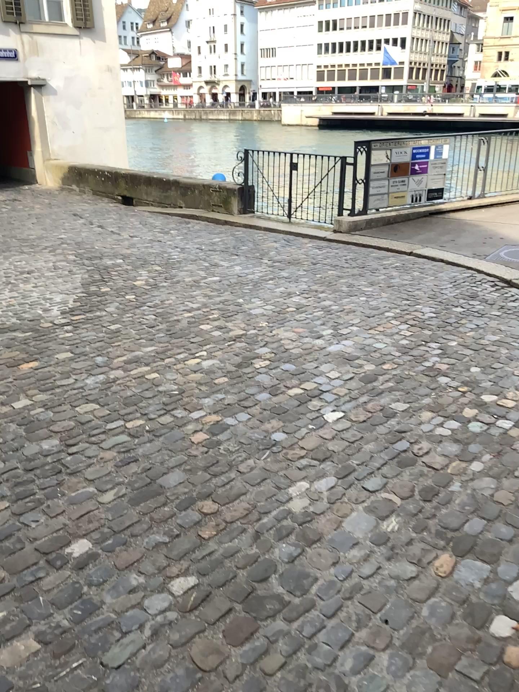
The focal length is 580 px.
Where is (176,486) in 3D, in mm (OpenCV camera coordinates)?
(-347, 622, 2420)

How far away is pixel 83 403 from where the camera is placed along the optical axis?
10.2 feet

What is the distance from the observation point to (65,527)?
2180 mm

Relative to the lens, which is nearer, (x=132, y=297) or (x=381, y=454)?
(x=381, y=454)

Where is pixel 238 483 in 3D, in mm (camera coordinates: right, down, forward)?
(-87, 617, 2447)

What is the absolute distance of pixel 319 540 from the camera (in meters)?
2.13

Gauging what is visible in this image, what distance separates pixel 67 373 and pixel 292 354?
1.42 meters

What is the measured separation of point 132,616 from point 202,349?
222 centimetres

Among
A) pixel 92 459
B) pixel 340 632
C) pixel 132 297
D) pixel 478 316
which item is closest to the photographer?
pixel 340 632

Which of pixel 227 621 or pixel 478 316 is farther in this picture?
pixel 478 316

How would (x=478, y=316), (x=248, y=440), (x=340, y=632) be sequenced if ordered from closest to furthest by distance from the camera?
(x=340, y=632) → (x=248, y=440) → (x=478, y=316)

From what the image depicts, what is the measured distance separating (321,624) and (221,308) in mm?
3150

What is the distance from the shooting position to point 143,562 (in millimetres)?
2016

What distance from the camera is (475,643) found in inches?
67.9

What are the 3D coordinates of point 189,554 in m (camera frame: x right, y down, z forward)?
(-0.25, 0.77, 2.06)

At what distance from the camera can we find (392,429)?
9.51ft

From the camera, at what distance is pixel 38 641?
1707mm

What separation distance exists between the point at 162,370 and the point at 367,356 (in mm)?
1337

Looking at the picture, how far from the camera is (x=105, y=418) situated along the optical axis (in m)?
2.95

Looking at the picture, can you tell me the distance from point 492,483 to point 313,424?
88 cm

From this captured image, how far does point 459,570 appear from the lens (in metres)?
2.00

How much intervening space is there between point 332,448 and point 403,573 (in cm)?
81
